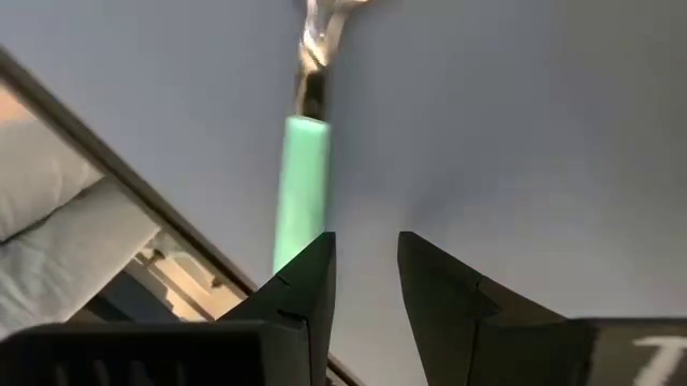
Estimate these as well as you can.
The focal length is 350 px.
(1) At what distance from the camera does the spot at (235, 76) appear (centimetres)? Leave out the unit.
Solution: 10.7
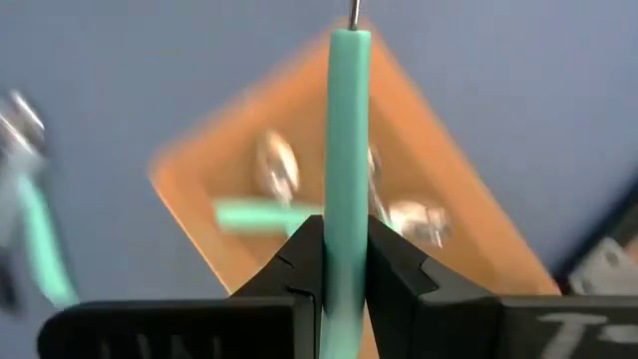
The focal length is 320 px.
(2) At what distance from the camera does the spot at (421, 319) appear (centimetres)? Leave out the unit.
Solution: 6.0
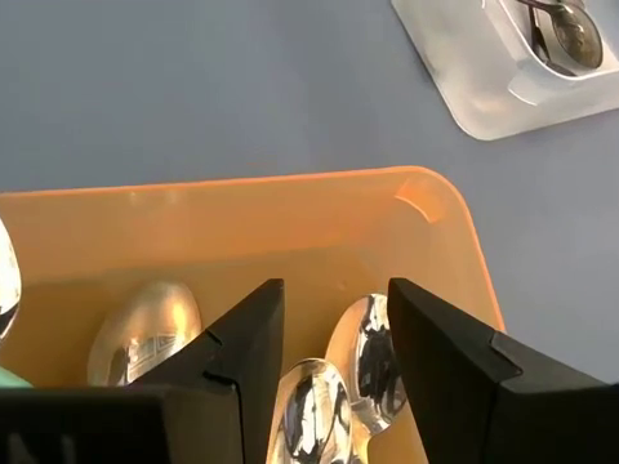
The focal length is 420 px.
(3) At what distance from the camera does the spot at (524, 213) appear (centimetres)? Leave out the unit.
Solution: 24.3
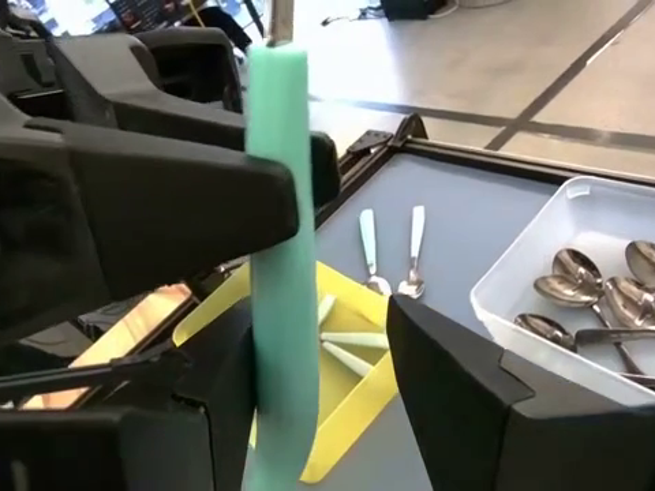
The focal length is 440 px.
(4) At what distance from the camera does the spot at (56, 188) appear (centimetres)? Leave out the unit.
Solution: 6.5
